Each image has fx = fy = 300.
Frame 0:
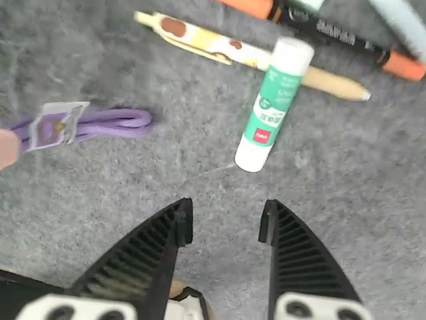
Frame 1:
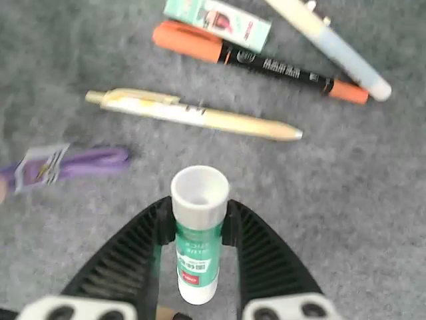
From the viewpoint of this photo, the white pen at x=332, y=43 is 18.7 cm away.
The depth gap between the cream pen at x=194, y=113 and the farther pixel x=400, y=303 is 6.5 cm.
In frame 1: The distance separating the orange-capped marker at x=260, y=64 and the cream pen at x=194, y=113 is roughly 5.4 cm.
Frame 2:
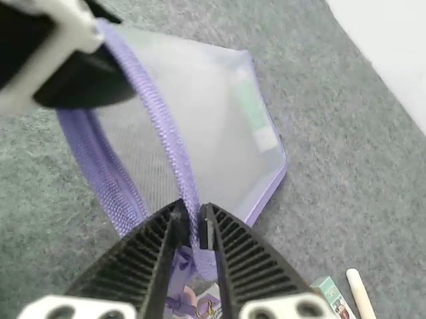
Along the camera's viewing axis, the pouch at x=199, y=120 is 28.0 cm out.
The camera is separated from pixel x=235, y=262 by 9.4 cm.
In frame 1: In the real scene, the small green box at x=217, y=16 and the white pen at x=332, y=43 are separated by 7.3 cm, point to point.
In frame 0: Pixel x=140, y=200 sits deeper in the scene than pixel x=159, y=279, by 13.5 cm.
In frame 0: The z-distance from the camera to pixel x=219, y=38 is 17.6 cm.
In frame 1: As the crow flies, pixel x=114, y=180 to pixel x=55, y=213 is 5.6 cm.
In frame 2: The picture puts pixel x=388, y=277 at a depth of 29.2 cm.
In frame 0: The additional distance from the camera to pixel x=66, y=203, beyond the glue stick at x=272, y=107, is 5.7 cm.
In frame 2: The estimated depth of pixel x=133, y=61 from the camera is 12.9 cm.
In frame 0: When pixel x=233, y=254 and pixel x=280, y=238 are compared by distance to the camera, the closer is pixel x=280, y=238.
